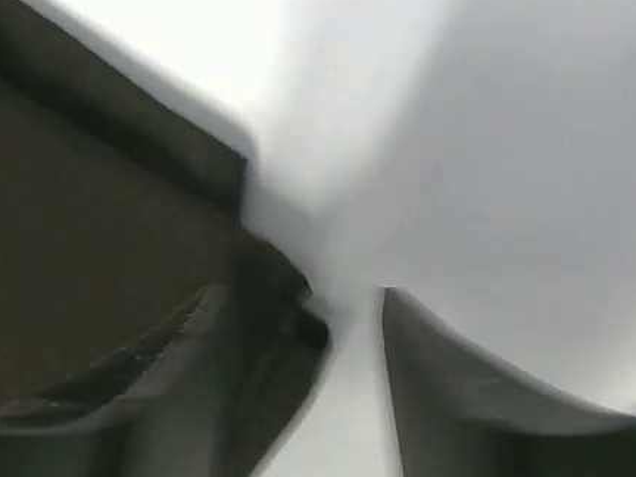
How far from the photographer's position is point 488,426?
0.210ft

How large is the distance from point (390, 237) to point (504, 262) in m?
0.034

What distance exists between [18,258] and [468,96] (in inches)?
5.93

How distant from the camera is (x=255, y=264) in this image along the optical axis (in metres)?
0.175

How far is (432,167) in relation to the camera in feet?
0.545

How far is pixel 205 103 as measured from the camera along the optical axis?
185mm

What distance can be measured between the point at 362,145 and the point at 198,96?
2.26 inches

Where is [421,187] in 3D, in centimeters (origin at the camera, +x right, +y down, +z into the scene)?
(3.0, -1.5, 16.8)

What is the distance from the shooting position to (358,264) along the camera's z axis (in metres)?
0.180

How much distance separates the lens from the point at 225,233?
6.80 inches

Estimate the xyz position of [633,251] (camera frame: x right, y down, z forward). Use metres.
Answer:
(0.085, 0.003, 0.155)

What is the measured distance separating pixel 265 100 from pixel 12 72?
9.3cm

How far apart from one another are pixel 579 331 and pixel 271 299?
0.090 meters

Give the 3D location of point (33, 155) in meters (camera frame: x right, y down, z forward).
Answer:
(-0.092, -0.027, 0.181)

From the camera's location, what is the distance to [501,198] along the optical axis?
16.2 centimetres

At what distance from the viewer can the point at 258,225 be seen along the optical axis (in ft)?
0.619

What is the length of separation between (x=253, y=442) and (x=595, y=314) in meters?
0.112

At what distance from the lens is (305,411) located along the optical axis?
0.199 metres
